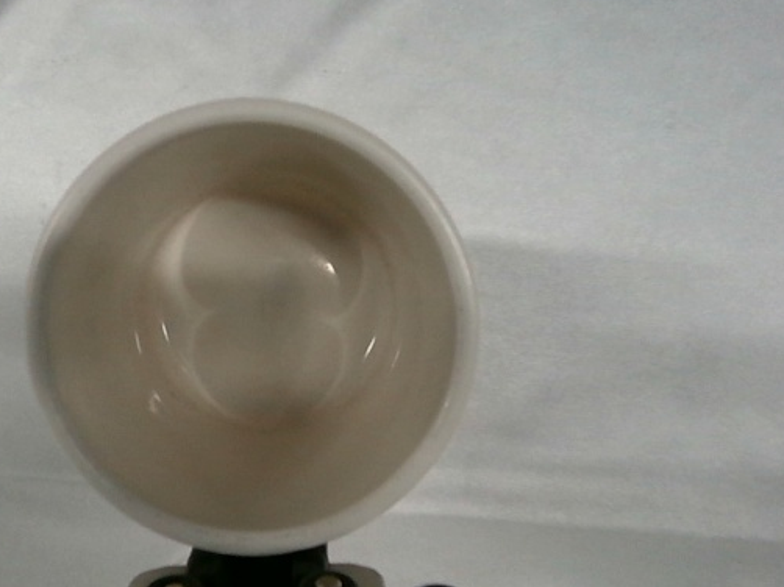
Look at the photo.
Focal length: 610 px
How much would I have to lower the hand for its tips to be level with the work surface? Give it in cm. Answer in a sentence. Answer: The tool tip's height over the work surface is 13.7 cm.
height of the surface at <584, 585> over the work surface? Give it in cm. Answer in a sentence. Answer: Measured up from the work surface, the surface at <584, 585> is at 0.0 cm.
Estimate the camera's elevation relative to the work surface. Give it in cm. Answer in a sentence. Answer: The lens's height over the work surface is 29.4 cm.
